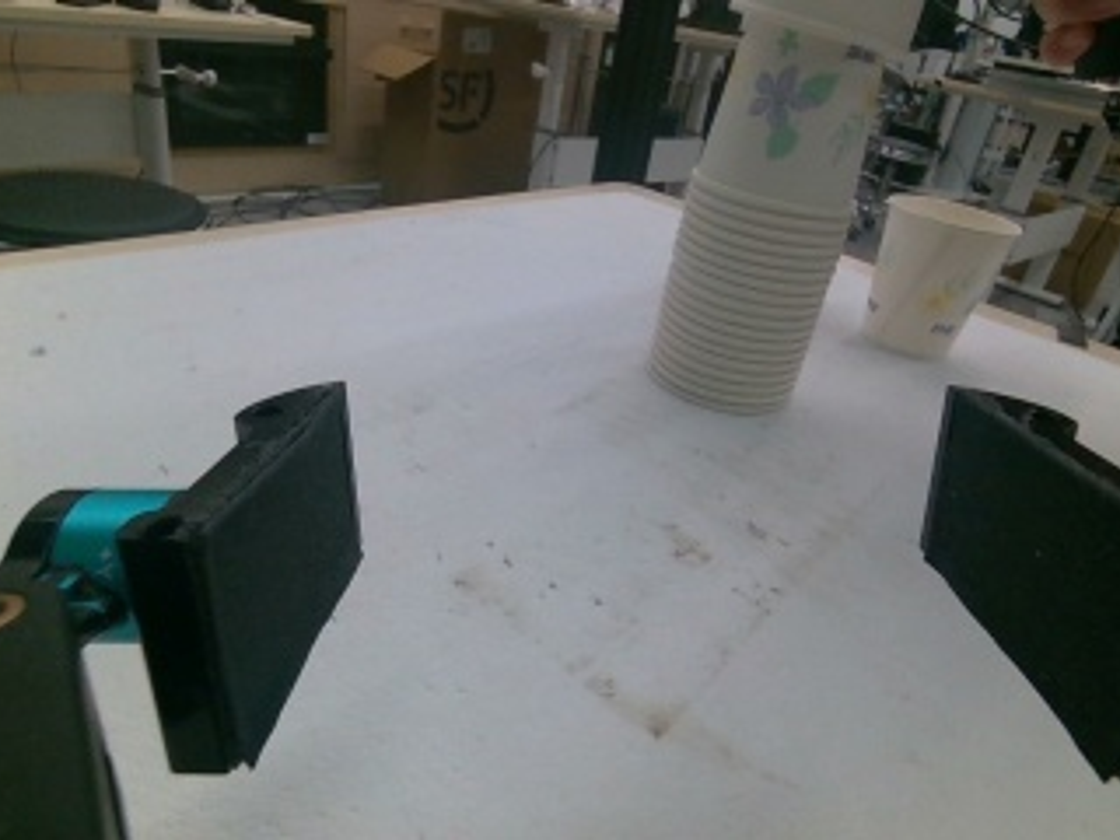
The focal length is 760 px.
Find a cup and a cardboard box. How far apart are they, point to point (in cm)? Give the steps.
Cup: pixel (946, 239), depth ≈ 41.0 cm
Cardboard box: pixel (453, 68), depth ≈ 248.2 cm
Offset in the image plane ≈ 121.3 cm
Depth offset = 248.2 − 41.0 = 207.2 cm
Total distance = √(offset in the image plane² + depth offset²) = √(121.3² + 207.2²) = 240.1 cm
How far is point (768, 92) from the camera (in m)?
0.294
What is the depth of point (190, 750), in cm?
6.6
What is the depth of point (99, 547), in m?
0.068
